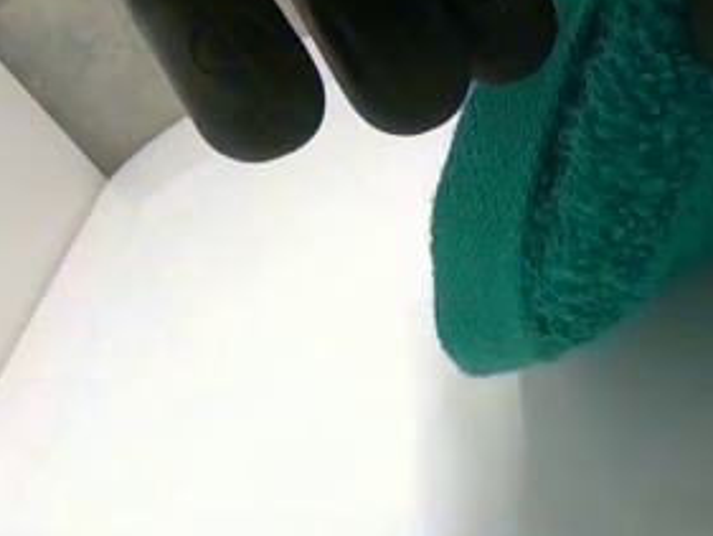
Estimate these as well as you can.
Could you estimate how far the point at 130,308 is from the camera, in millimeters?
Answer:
Depth: 468 millimeters.
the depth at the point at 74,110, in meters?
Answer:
Its depth is about 0.738 meters.
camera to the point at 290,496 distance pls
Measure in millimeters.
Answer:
Roughly 260 millimeters.
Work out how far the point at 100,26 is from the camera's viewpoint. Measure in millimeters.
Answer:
I'd say 709 millimeters.
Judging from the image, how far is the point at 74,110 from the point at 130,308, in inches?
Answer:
roughly 12.4 inches
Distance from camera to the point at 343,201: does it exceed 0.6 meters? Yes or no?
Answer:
no
